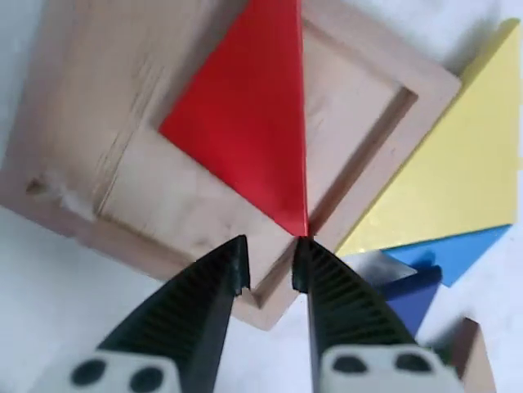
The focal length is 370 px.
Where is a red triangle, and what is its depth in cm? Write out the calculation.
Location: (249, 115)
Edges: (163, 121), (304, 117)
Apparent span = √((304 − 163)² + (121 − 117)²) = 141 px
True span ≈ 5.0 cm
Distance from the camera = focal length × true span / apparent span = 370 × 5.0 / 141 = 13.1 cm
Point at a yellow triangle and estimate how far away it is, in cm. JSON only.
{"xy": [445, 172], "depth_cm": 13.0}
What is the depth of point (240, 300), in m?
0.159
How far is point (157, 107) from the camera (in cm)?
13.2
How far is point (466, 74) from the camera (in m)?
0.122
